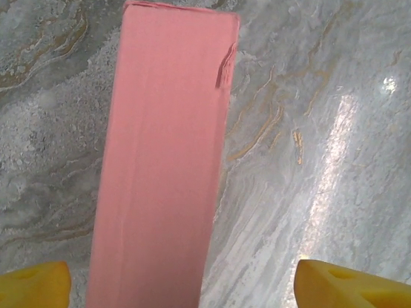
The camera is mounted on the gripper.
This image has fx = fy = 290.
How far would the fingers have to move in a straight line to touch the paper box at x=163, y=169?
[A] 3.6 cm [B] 2.3 cm [C] 1.4 cm
A

